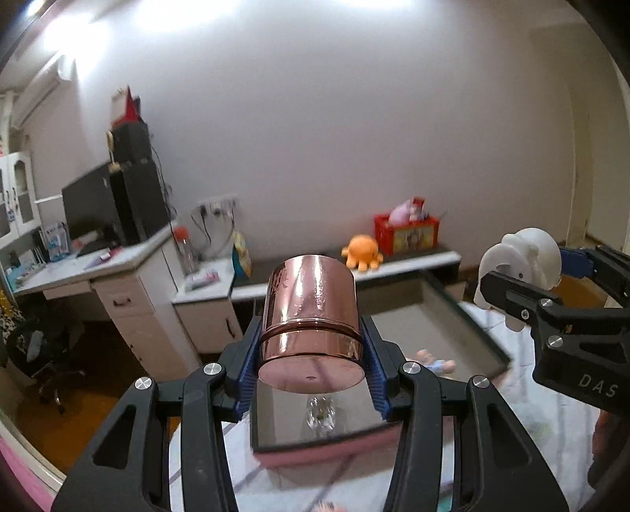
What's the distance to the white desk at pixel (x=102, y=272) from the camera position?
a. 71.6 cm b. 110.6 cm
a
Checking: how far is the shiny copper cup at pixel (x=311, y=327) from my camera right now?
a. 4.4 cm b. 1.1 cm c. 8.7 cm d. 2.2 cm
c
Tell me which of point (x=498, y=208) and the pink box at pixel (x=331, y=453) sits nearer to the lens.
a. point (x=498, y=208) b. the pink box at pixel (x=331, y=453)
b
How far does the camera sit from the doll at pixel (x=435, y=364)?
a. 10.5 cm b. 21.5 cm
b
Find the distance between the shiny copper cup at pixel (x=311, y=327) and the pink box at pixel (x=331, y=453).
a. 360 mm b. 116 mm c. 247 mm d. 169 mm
d
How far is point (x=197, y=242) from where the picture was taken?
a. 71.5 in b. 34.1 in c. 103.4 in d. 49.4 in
d
